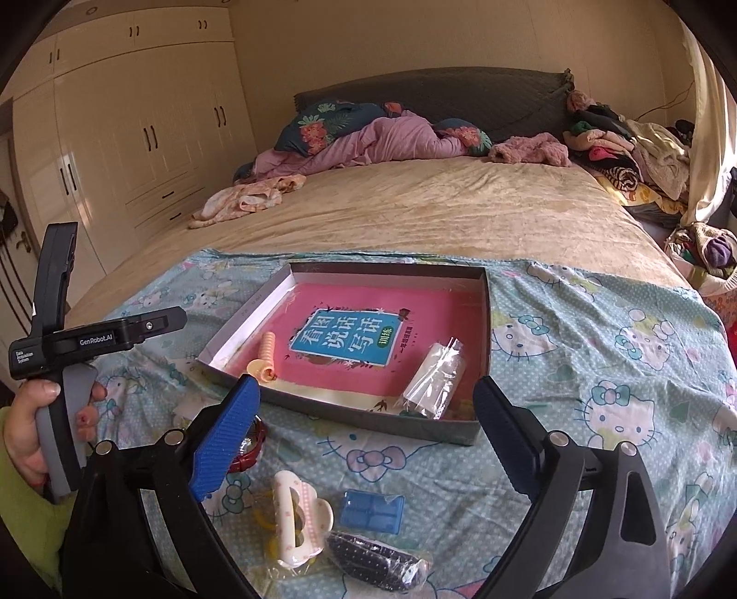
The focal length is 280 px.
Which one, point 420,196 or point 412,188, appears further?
point 412,188

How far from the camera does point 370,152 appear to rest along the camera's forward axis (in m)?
1.35

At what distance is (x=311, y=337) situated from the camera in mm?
336

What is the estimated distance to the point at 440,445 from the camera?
0.21 m

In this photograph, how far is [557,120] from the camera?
1219mm

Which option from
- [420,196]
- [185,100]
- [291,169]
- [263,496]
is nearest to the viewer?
[263,496]

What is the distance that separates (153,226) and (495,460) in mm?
2502

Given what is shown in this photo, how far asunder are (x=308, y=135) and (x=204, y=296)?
113.1 cm

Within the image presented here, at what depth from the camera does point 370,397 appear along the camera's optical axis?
0.26 meters

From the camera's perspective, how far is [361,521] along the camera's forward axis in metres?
0.15

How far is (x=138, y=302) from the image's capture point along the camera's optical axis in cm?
51.5

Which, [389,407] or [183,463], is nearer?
[183,463]

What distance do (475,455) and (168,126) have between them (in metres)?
2.74

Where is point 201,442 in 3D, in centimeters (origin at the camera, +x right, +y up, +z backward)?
(-5.1, -4.3, -6.8)

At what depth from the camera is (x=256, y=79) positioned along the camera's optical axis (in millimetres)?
2030

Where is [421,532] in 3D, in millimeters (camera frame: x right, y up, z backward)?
(40, -167, -153)

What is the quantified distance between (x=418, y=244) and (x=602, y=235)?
43.5 cm

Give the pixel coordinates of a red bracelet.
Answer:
(251,449)
